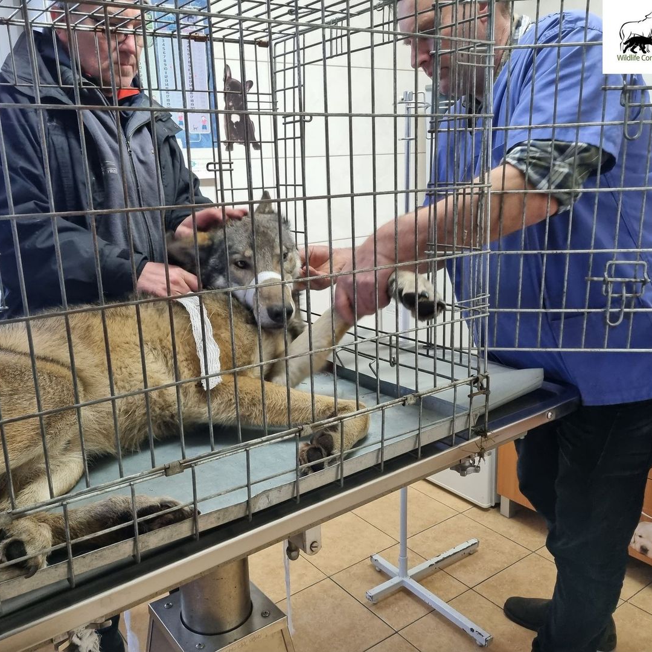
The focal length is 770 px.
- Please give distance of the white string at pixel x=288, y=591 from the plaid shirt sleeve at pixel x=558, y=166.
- 0.87m
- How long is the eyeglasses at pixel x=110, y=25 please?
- 0.12m
